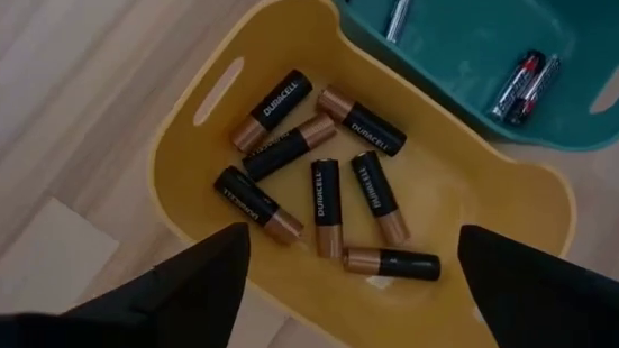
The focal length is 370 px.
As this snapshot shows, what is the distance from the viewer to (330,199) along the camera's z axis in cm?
17.8

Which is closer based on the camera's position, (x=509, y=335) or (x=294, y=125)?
(x=509, y=335)

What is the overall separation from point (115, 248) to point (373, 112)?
148 mm

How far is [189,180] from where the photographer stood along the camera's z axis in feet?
0.51

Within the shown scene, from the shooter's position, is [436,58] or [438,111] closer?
[438,111]

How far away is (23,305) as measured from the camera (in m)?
0.18

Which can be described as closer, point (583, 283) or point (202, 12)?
point (583, 283)

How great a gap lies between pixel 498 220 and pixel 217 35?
0.559 feet

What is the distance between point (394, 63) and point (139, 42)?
0.422ft

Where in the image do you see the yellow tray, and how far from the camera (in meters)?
[183,163], 0.149 meters

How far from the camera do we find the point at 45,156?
0.18 metres

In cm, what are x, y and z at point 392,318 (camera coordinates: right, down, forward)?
(4.1, 7.0, 17.5)

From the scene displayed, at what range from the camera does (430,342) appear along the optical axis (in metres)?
0.16

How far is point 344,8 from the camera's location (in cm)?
15.5

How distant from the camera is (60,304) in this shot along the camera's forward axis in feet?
0.60

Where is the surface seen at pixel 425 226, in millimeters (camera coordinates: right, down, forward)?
(62, 28, 192)

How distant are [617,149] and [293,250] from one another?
19.5 cm

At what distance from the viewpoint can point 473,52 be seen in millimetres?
197
